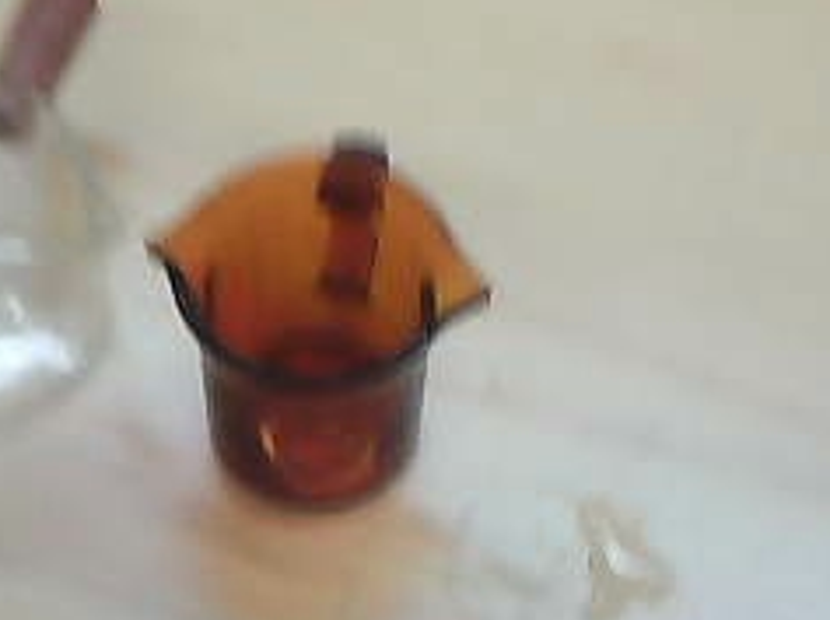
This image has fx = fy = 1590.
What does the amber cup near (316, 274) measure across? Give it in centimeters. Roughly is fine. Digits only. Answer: 6
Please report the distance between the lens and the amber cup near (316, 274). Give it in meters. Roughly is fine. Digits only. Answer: 0.36
